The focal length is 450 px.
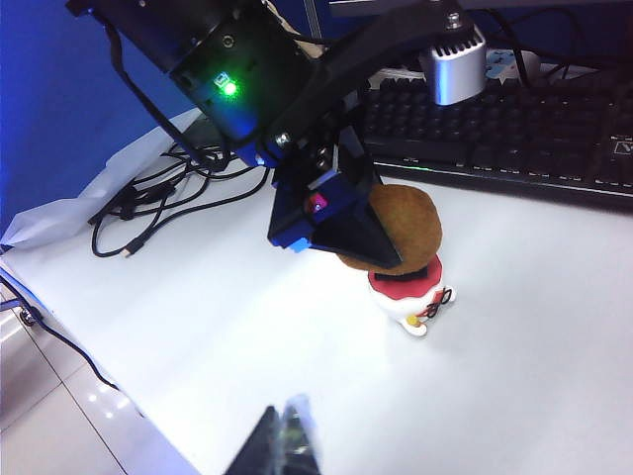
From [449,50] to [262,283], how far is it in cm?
26.2

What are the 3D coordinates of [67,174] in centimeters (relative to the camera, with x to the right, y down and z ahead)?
(-30.1, -7.3, 53.6)

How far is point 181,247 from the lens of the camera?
0.466m

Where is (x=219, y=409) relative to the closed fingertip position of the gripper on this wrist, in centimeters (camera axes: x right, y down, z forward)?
(-6.4, 8.5, 22.2)

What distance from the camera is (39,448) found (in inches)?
45.26

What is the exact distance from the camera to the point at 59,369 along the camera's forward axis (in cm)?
133.3

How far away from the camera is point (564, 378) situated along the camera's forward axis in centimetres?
27.7

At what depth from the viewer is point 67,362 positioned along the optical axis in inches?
52.95

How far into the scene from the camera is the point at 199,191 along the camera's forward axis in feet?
1.749

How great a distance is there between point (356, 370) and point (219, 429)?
101 millimetres

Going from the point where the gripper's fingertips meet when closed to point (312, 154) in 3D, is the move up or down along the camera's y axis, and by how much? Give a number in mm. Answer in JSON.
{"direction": "up", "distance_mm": 77}

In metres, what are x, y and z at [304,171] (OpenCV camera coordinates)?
(-0.009, -0.031, 0.215)

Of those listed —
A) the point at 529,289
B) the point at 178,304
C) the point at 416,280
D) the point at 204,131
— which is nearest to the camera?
the point at 416,280

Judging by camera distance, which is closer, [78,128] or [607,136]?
[607,136]

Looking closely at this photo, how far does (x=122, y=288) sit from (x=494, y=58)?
0.479 meters

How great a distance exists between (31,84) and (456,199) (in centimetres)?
44.7

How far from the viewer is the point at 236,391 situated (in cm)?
32.5

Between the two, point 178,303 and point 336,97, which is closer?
point 336,97

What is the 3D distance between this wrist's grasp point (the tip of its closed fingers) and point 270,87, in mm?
154

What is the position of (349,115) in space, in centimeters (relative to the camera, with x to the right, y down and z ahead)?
(1.5, -6.6, 24.4)

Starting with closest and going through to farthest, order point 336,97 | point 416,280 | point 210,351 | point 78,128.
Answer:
point 336,97
point 416,280
point 210,351
point 78,128

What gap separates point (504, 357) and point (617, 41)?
16.13 inches

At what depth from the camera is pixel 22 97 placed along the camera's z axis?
46.7 centimetres

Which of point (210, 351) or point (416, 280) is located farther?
point (210, 351)

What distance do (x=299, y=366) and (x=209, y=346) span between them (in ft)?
0.266

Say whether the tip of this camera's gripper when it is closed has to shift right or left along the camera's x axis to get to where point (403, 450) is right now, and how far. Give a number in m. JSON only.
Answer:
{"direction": "right", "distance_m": 0.057}

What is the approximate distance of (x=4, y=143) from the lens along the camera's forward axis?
1.554 ft
